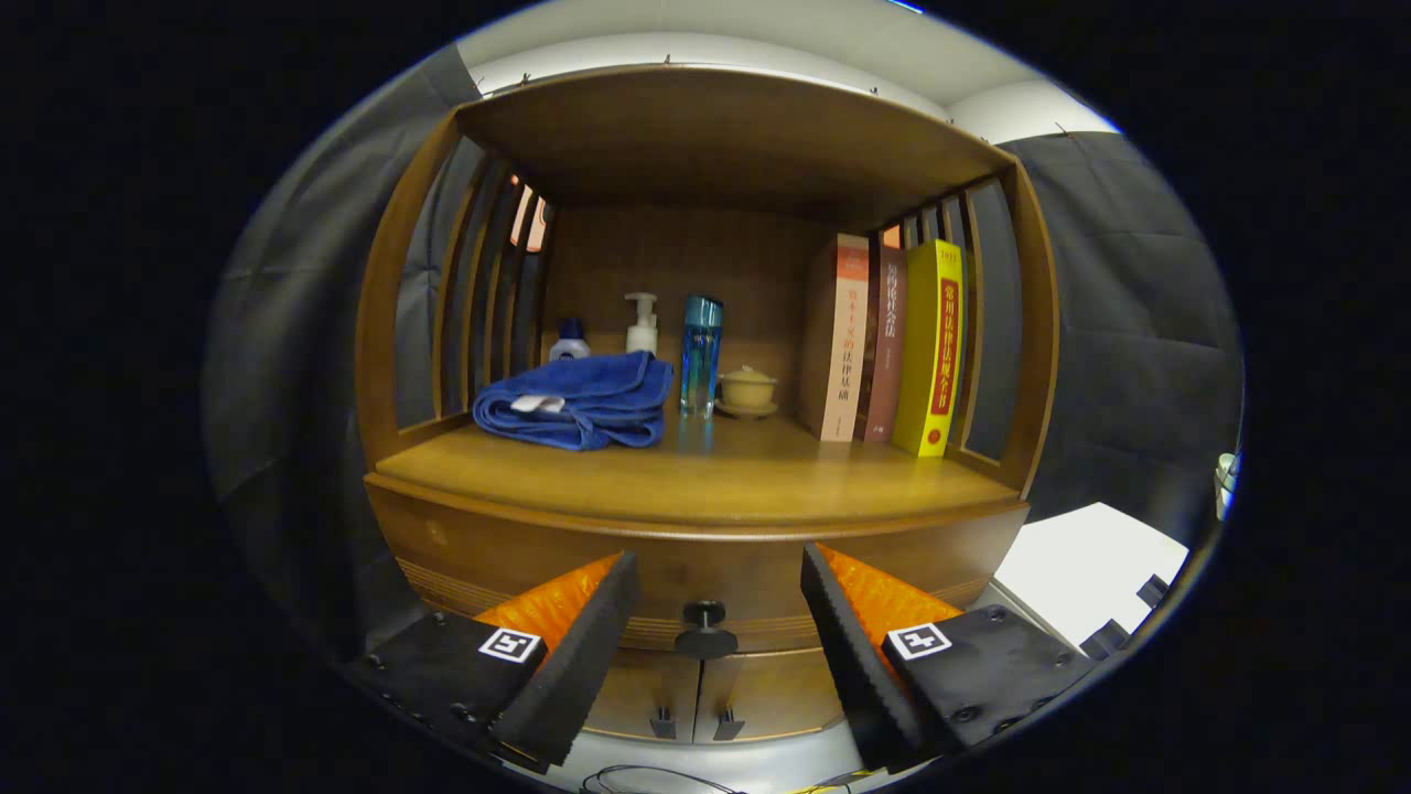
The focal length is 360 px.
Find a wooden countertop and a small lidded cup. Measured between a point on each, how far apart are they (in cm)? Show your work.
Wooden countertop: pixel (717, 479), depth ≈ 26.6 cm
Small lidded cup: pixel (746, 389), depth ≈ 47.7 cm
Gap across the image ≈ 9.9 cm
Depth gap = 47.7 − 26.6 = 21.1 cm
Distance = √(gap across the image² + depth gap²) = √(9.9² + 21.1²) = 23.3 cm
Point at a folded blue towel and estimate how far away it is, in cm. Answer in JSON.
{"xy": [578, 399], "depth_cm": 31.4}
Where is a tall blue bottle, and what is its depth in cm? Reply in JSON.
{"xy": [701, 356], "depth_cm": 49.1}
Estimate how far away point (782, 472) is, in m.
0.288
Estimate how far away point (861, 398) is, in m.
0.411
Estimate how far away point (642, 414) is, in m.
0.316
